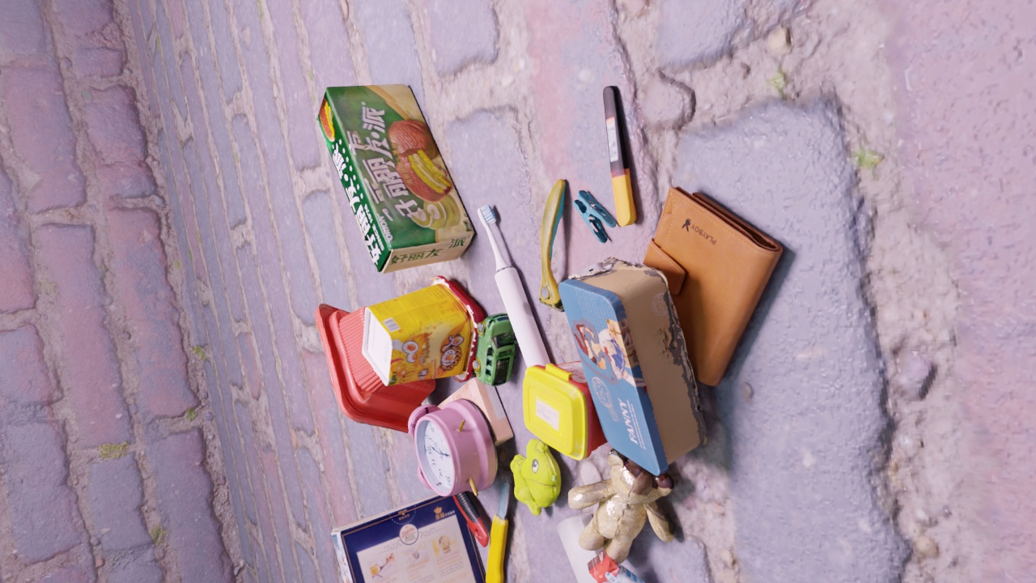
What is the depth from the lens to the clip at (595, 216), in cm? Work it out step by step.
Opposite edges: (573, 201), (608, 238)
Physical size across the line of sight ≈ 4.8 cm
Apparent size = sqrt((608 - 573)^2 + (238 - 201)^2) = 51 px
Focal length ≈ 740 px
Depth = focal length * physical size / apparent size = 740 * 4.8 / 51 = 69.6 cm
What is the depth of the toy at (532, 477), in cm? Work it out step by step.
Opposite edges: (536, 438), (536, 516)
Physical size across the line of sight ≈ 8.9 cm
Apparent size = 516 - 438 = 78 px
Depth = focal length * physical size / apparent size = 740 * 8.9 / 78 = 84.4 cm
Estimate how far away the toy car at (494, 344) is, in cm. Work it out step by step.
Opposite edges: (505, 313), (489, 384)
Physical size across the line of sight ≈ 8.5 cm
Apparent size = sqrt((505 - 489)^2 + (384 - 313)^2) = 73 px
Depth = focal length * physical size / apparent size = 740 * 8.5 / 73 = 86.2 cm
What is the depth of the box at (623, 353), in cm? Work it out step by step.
Opposite edges: (603, 261), (667, 469)
Physical size across the line of sight ≈ 18.2 cm
Apparent size = sqrt((667 - 603)^2 + (469 - 261)^2) = 218 px
Depth = focal length * physical size / apparent size = 740 * 18.2 / 218 = 61.8 cm
